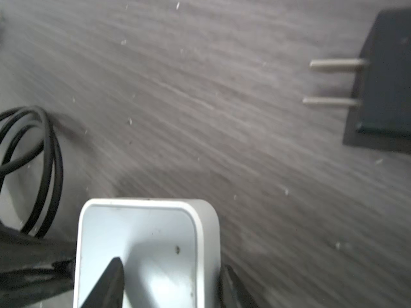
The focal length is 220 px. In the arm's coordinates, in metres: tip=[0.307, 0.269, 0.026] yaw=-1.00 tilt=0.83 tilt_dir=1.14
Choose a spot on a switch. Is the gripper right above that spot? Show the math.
Switch: pixel (147, 225)
Spot straight below the gripper: (173, 276)
Offset right in the picture ≈ -0.006 m
Offset up in the picture ≈ 0.020 m
Picture right, in the arm's axes = (cos(yaw), sin(yaw)) = (cos(-1.00), sin(-1.00)) = (0.540, -0.841)
Picture up, in the arm's axes = (-sin(yaw), cos(yaw)) = (0.841, 0.540)
Move = offset right * picture right + offset up * picture up = -0.006 * (0.540, -0.841) + 0.020 * (0.841, 0.540) = (0.014, 0.016) m
Goal = tip + move = (0.307, 0.269) + (0.014, 0.016) = (0.321, 0.285) m
Distance to move = sqrt(0.014^2 + 0.016^2) = 0.021 m
Lined up (within 0.02 m)? 0.021 >= 0.02, so no
